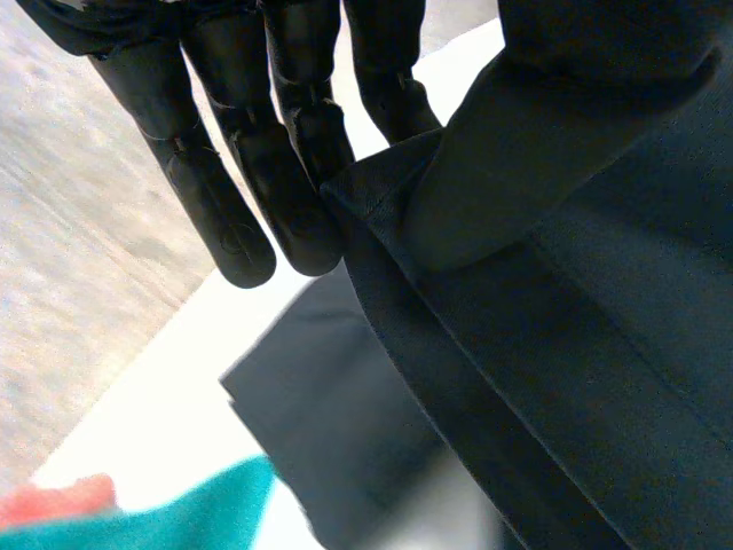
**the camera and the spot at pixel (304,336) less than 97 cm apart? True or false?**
True

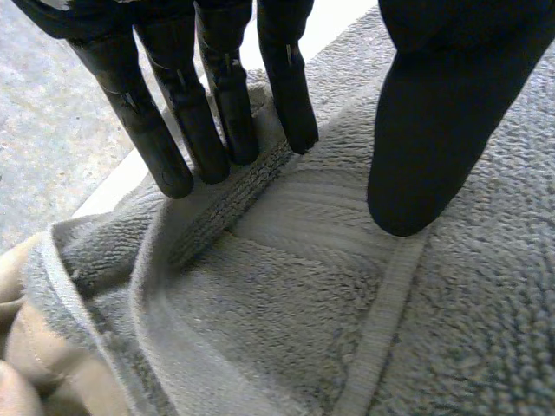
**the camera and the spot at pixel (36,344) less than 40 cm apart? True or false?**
True

